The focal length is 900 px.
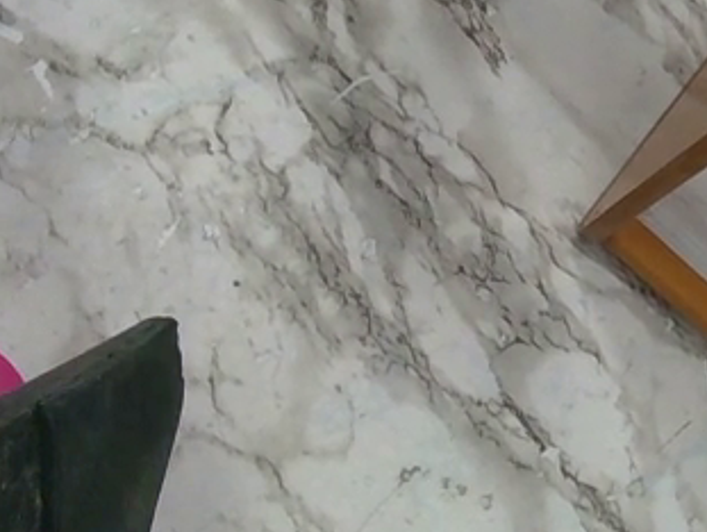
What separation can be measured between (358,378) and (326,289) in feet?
0.134

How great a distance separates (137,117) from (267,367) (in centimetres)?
12.3

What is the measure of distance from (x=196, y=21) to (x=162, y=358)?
1.006 feet

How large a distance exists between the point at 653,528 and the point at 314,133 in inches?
9.35

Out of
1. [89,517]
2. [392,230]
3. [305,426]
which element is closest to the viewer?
[89,517]

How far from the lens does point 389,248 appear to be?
40.9 cm

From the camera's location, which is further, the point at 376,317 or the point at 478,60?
the point at 478,60

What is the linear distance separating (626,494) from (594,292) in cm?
9.5

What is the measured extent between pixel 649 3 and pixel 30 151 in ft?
1.067

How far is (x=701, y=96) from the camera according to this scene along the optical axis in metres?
0.388

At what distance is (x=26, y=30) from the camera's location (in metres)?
0.405

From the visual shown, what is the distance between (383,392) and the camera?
39.0 cm

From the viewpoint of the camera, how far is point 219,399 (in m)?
0.377

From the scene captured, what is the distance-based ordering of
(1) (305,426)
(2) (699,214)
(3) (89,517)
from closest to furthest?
1. (3) (89,517)
2. (1) (305,426)
3. (2) (699,214)

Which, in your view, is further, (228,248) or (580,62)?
(580,62)

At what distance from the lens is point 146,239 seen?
1.278ft

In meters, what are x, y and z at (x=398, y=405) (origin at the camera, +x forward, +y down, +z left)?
(0.390, 0.060, -0.020)

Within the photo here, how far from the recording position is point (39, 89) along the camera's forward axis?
0.399 meters

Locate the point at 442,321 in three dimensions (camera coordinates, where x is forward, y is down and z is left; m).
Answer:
(0.404, 0.025, -0.040)

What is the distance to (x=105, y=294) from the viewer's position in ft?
1.248

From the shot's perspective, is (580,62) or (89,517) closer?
(89,517)

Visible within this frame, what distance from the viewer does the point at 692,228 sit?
44.1cm

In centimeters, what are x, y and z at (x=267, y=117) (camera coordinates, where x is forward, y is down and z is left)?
(41.5, -6.8, 3.8)
